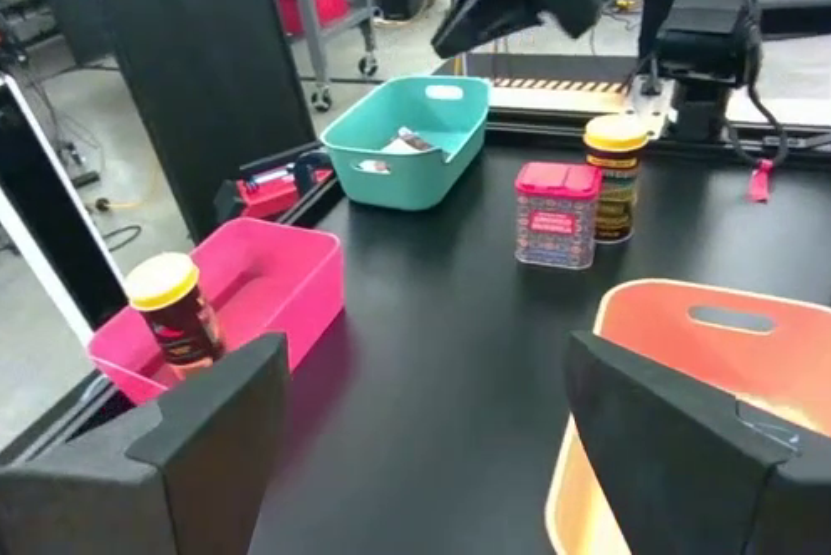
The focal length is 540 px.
Which side border of the image, left or right, has less space between it and the red tub at <558, 212>?
Right.
If the camera turned away from the red tub at <558, 212> by mistake, from which edge of the view would the red tub at <558, 212> leave, left or right?
Right.
If someone looks at a mirrored copy of this photo, which side, right or left, should they search for the orange tray at <753, 369>?
Left.
